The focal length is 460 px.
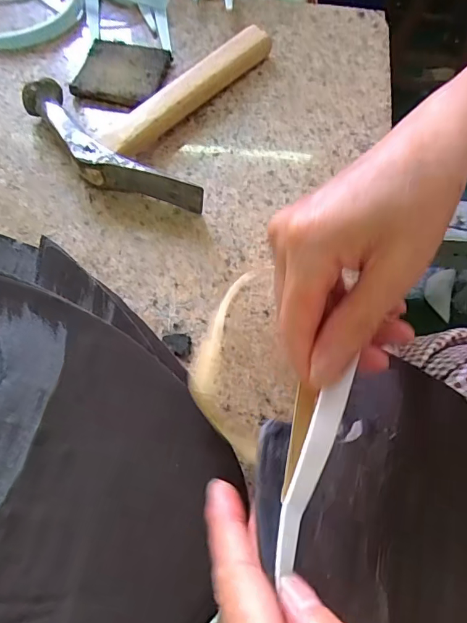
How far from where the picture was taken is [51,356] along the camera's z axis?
8.83 inches

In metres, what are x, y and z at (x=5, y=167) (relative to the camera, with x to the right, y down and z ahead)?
(-0.156, -0.098, 0.312)

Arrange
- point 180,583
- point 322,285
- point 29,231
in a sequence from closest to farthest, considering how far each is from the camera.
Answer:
point 322,285
point 180,583
point 29,231

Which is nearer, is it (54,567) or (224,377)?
(54,567)

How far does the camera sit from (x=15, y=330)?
0.224m

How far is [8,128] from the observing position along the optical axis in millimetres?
325

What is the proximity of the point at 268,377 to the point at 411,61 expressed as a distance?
131.2cm

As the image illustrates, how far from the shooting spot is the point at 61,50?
36.0cm

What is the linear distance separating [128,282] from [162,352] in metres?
0.060

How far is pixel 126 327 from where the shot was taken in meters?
0.239

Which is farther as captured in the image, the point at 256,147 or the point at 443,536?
the point at 256,147

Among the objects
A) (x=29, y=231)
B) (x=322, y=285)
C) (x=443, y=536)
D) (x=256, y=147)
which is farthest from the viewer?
(x=256, y=147)

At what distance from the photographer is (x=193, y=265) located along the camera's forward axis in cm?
28.6

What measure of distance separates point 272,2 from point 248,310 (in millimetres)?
294

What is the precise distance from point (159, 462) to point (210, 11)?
372 millimetres

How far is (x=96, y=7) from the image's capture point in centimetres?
37.7

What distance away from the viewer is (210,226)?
29.8 centimetres

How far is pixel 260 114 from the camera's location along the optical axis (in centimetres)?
34.3

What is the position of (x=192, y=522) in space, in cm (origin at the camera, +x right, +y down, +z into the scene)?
(-1.9, 9.8, 21.3)

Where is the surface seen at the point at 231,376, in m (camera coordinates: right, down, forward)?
(-0.001, 0.036, 0.257)

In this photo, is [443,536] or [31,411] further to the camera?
[443,536]

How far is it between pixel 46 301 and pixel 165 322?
6.7 cm
